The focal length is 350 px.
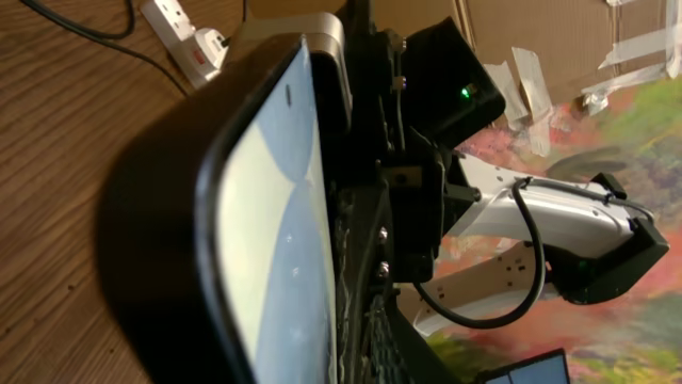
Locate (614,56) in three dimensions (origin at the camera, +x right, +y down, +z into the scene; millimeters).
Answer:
(645, -323, 810)

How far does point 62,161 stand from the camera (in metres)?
0.27

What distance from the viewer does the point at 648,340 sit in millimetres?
1420

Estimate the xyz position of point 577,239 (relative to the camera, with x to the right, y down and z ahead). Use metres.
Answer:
(0.230, 0.046, 0.335)

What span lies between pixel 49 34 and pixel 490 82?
36.3cm

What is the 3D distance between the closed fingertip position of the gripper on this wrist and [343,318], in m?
0.01

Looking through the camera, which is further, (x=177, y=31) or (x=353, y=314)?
(x=177, y=31)

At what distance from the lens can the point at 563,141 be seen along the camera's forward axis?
948mm

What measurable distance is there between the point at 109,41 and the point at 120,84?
4.9cm

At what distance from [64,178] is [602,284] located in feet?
1.68

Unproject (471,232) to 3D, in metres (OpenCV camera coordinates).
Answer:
(0.111, 0.033, 0.295)

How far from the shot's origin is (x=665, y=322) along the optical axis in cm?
135.7

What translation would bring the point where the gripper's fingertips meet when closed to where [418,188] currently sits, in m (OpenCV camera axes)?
(0.038, -0.036, 0.071)

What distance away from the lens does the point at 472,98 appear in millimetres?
204

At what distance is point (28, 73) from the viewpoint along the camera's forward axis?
0.27 metres

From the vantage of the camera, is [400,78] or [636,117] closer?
[400,78]

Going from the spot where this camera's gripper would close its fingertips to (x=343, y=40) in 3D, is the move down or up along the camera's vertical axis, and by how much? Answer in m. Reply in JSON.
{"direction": "up", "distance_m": 0.087}

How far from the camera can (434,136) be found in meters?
0.22

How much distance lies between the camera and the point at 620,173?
39.55 inches

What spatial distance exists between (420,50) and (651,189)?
1226mm

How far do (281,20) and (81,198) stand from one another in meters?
0.26

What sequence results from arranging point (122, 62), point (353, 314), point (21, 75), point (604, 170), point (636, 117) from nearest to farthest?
point (353, 314) → point (21, 75) → point (122, 62) → point (636, 117) → point (604, 170)

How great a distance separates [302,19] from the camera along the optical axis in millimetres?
119

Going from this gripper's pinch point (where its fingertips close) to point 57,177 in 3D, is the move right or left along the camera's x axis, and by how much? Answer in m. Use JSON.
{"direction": "left", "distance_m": 0.220}

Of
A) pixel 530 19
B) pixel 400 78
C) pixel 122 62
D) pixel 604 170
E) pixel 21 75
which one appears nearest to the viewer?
pixel 400 78

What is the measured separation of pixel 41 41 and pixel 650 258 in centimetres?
59.0

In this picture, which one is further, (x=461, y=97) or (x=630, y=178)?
(x=630, y=178)
